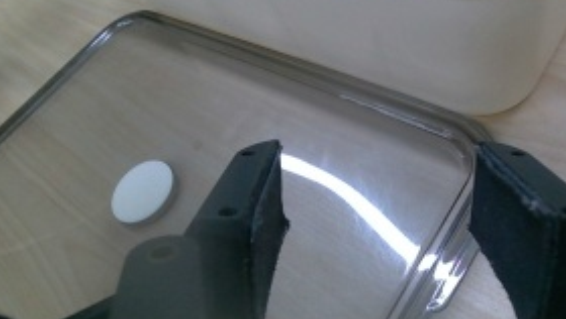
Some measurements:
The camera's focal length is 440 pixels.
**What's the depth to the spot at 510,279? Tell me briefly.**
The spot at 510,279 appears at a camera distance of 7.0 centimetres.

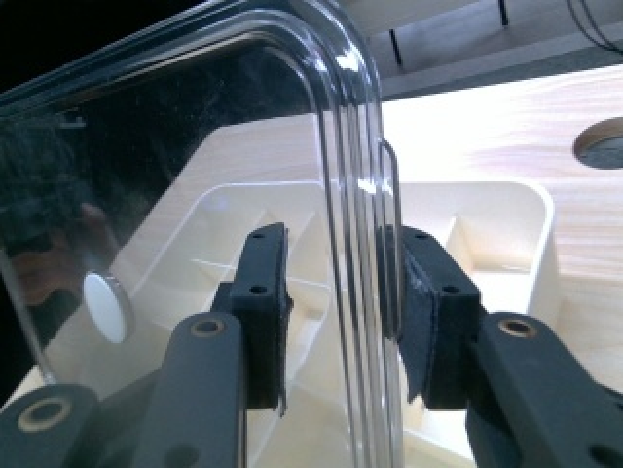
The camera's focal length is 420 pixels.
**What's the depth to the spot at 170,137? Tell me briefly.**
The spot at 170,137 appears at a camera distance of 17.3 centimetres.

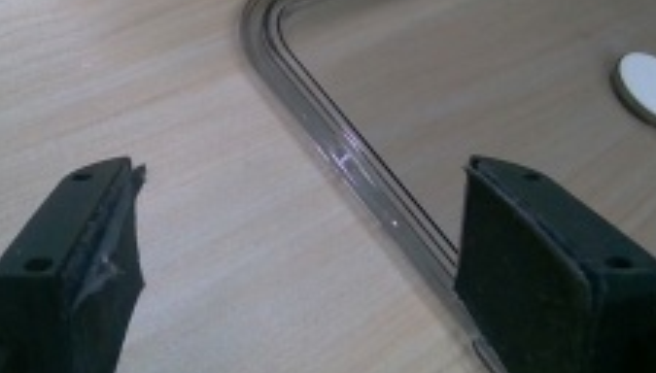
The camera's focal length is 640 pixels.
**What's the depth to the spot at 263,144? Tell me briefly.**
The spot at 263,144 appears at a camera distance of 18.7 centimetres.

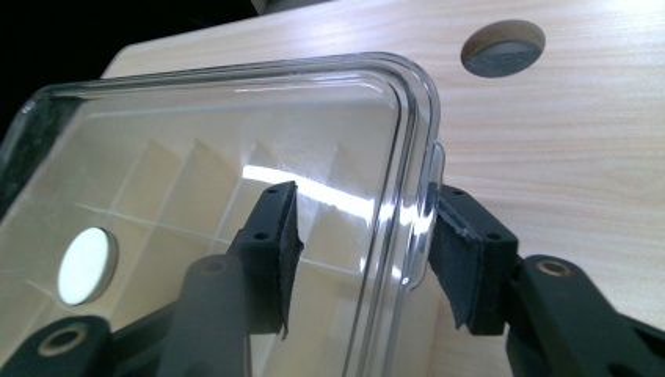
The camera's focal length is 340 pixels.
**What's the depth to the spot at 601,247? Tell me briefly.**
The spot at 601,247 appears at a camera distance of 15.1 centimetres.

